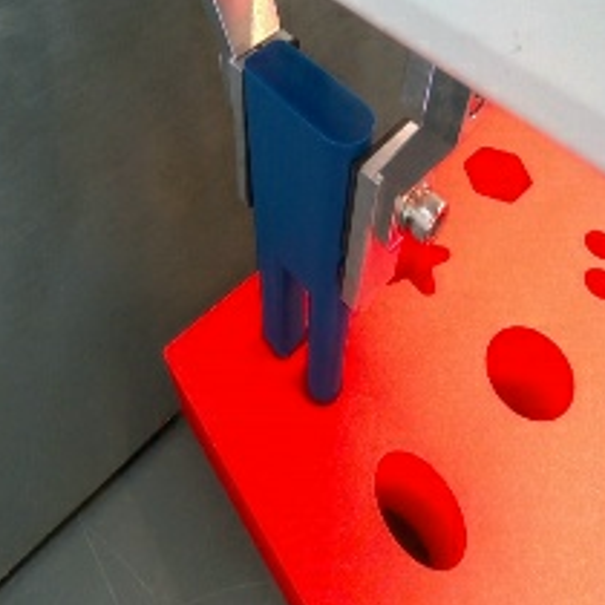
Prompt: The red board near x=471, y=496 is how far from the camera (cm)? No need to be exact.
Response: 17

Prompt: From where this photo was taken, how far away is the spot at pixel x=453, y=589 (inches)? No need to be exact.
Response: 6

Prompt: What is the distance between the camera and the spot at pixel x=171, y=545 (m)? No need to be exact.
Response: 0.21

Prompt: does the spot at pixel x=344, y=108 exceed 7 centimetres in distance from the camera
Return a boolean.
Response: true

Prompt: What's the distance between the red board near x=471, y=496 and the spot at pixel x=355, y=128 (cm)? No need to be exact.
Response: 11

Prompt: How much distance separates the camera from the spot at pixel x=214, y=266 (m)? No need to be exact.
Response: 0.24

